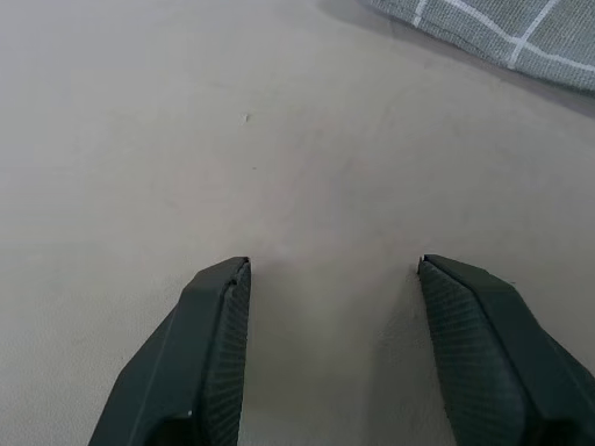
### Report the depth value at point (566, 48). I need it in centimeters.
I'd say 12.8 centimeters.

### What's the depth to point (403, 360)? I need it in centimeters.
Depth: 9.2 centimeters.

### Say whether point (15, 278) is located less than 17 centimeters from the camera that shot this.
yes

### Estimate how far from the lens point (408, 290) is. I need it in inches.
The depth is 4.0 inches.

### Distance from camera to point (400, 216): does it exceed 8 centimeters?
yes

